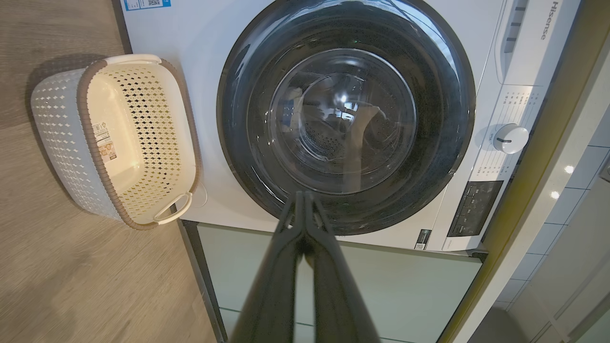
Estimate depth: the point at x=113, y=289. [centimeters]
49.3 centimeters
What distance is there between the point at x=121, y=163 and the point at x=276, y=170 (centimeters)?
33.8 centimeters
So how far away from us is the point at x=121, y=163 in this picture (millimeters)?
495 millimeters
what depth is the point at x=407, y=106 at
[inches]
16.9 inches
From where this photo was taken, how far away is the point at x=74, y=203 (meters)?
0.407 meters
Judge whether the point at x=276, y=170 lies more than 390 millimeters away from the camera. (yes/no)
Yes
